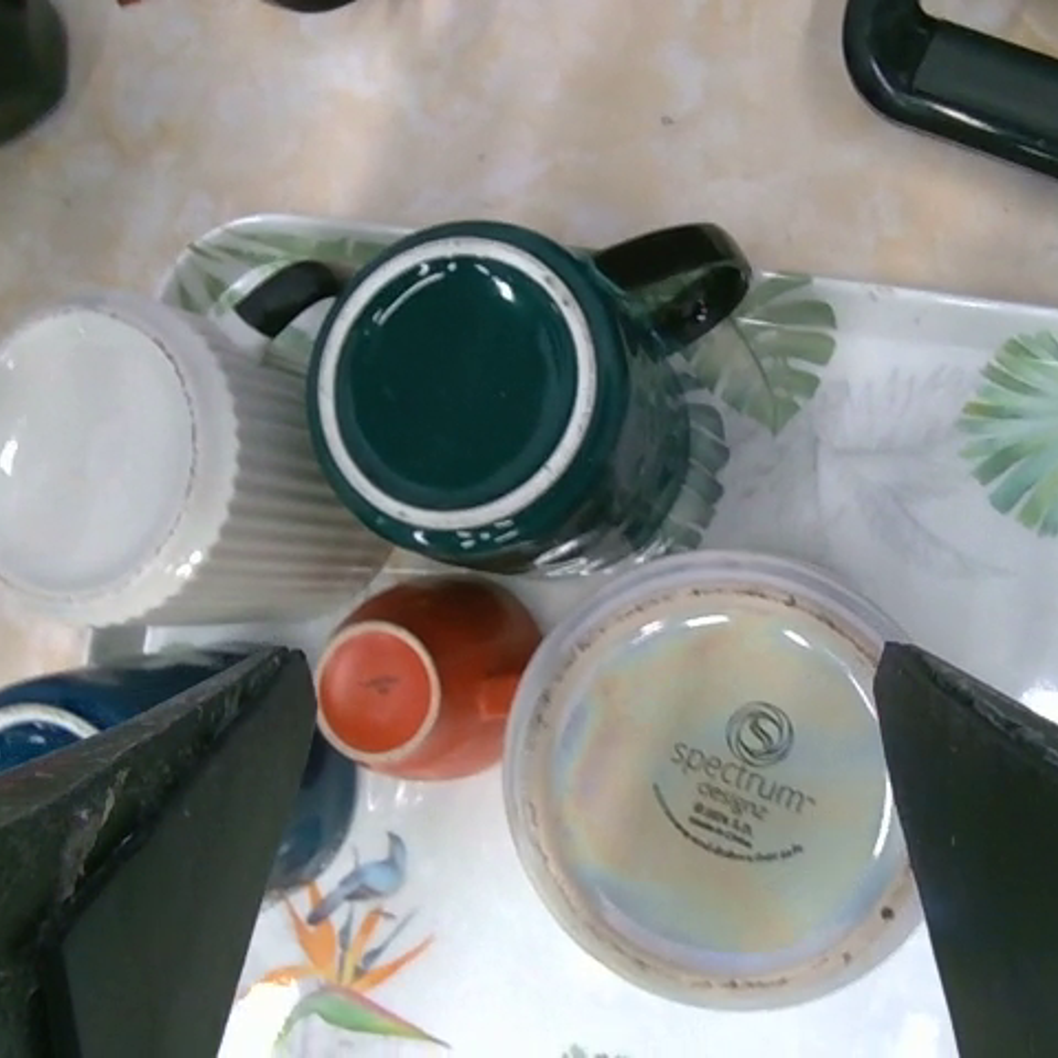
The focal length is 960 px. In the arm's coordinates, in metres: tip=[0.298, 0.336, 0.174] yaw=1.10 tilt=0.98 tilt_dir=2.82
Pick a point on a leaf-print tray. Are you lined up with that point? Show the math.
Leaf-print tray: pixel (964, 463)
Where the gripper would land if lowered vertically: (628, 661)
Gap right in the picture ≈ 0.079 m
Gap up in the picture ≈ 0.056 m
Picture right, in the arm's axes = (cos(yaw), sin(yaw)) = (cos(1.10), sin(1.10)) = (0.454, 0.891)
Picture up, in the arm's axes = (-sin(yaw), cos(yaw)) = (-0.891, 0.454)
Move = gap right · picture right + gap up · picture up = 0.079 · (0.454, 0.891) + 0.056 · (-0.891, 0.454) = (-0.014, 0.096) m
Target = tip + move = (0.298, 0.336) + (-0.014, 0.096) = (0.284, 0.432) m
Distance to move = √((-0.014)² + 0.096²) = 0.097 m
Lined up (within 0.02 m)? 0.097 ≥ 0.02, so no
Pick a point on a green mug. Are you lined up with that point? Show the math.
Green mug: pixel (497, 384)
Where the gripper would land if lowered vertically: (628, 661)
Gap right in the picture ≈ -0.038 m
Gap up in the picture ≈ 0.063 m
Picture right, in the arm's axes = (cos(yaw), sin(yaw)) = (cos(1.10), sin(1.10)) = (0.454, 0.891)
Picture up, in the arm's axes = (-sin(yaw), cos(yaw)) = (-0.891, 0.454)
Move = gap right · picture right + gap up · picture up = -0.038 · (0.454, 0.891) + 0.063 · (-0.891, 0.454) = (-0.073, -0.005) m
Target = tip + move = (0.298, 0.336) + (-0.073, -0.005) = (0.225, 0.331) m
Distance to move = √((-0.073)² + (-0.005)²) = 0.073 m
Lined up (within 0.02 m)? 0.073 ≥ 0.02, so no
